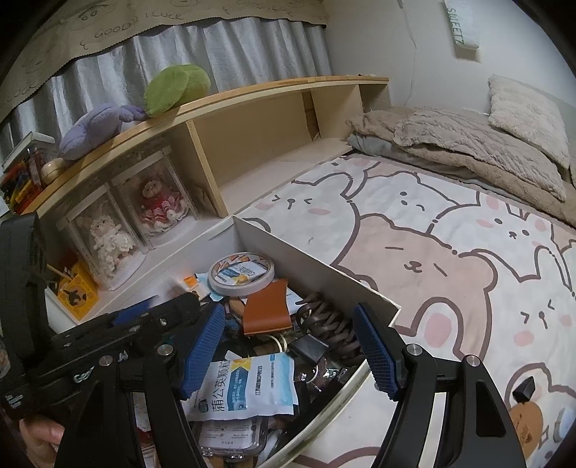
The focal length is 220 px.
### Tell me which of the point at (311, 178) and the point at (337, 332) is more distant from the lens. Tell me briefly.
That's the point at (311, 178).

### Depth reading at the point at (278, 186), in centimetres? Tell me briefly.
Its depth is about 59.3 cm.

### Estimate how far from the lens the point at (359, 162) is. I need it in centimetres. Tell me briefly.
66.5 cm.

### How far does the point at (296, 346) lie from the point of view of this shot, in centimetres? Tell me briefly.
Looks like 17.5 cm.

